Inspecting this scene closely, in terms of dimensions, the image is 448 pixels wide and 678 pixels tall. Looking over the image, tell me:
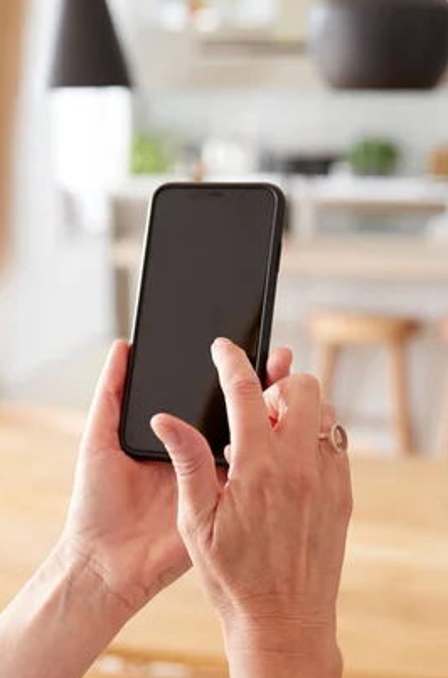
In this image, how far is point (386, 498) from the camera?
184 centimetres

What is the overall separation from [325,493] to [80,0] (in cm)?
196

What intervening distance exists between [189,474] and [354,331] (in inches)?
130

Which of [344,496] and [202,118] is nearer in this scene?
[344,496]

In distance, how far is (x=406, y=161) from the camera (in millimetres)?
7236

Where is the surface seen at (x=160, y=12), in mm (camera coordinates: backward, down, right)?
(-7467, -2081, -404)

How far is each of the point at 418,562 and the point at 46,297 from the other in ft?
16.1

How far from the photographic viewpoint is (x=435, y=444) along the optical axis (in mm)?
4330

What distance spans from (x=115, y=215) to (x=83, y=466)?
13.2 feet

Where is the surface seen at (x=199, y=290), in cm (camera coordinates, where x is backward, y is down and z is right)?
(-114, -5, -2)

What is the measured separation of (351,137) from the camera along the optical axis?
24.1ft

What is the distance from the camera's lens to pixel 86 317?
6885mm

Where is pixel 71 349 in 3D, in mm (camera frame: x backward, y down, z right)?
(-6678, 63, -876)

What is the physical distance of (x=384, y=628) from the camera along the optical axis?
4.60 ft

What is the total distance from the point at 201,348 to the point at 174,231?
126 millimetres

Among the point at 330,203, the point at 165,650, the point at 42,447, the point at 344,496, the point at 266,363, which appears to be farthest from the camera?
the point at 330,203

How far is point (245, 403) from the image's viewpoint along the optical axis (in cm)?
78

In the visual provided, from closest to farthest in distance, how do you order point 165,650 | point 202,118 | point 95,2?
point 165,650 → point 95,2 → point 202,118

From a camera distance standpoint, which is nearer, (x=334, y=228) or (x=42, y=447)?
(x=42, y=447)

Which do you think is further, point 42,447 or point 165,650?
point 42,447

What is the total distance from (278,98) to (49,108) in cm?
175

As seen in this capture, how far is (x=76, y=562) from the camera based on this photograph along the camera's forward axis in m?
0.99

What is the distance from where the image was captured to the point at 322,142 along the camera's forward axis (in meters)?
7.41
